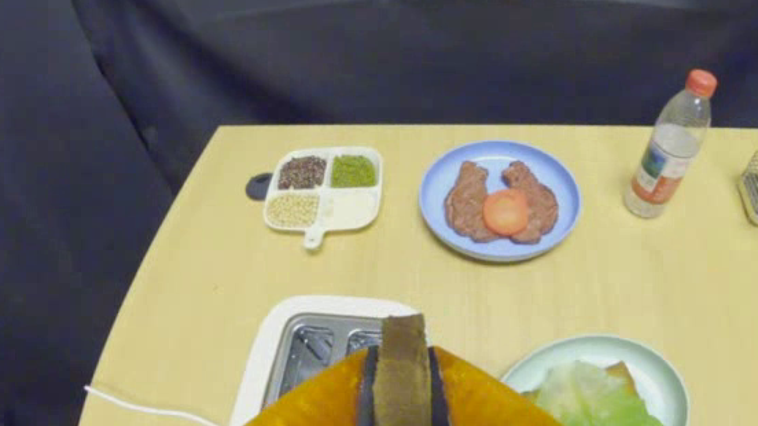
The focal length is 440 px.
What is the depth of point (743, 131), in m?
0.665
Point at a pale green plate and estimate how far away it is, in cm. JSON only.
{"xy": [650, 364], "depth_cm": 35.3}
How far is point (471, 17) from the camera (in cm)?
70.0
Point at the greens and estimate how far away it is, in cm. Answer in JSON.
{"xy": [596, 406], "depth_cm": 32.3}
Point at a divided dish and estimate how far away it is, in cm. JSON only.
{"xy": [323, 190], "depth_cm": 59.0}
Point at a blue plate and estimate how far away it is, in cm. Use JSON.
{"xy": [499, 157], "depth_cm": 62.7}
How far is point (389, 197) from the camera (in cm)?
59.9
